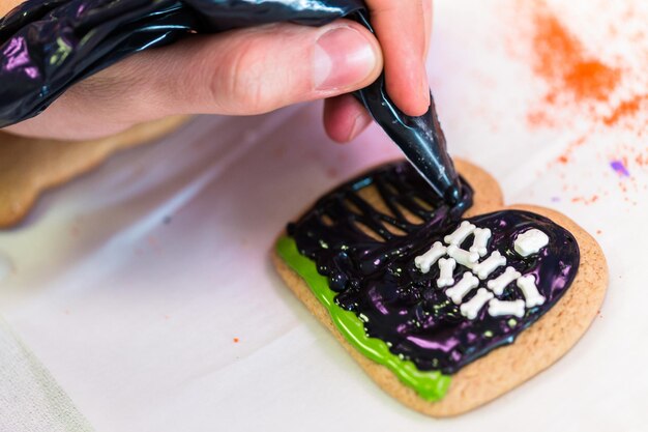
Compute the depth of the white skeleton decoration at <483, 271> in camera coordinates. Roughly is fine. Don't use digits.

twenty-nine centimetres

Compute the depth of the green icing border at <355, 329> in camera coordinates. Roughly is fine. Don't use digits.

thirty centimetres

Compute the depth of the glossy black icing at <412, 290> in camera coordinates. Roughly is fine. Don't use digits.

thirty centimetres

Compute the depth of the gingerbread cookie at <442, 285> in camera coordinates. Roughly is fine. Don't use digits.

twenty-nine centimetres

Compute the depth of the spot at <606, 15> in camera coordinates. Roughly is fine. Don't use digits.

thirty-six centimetres

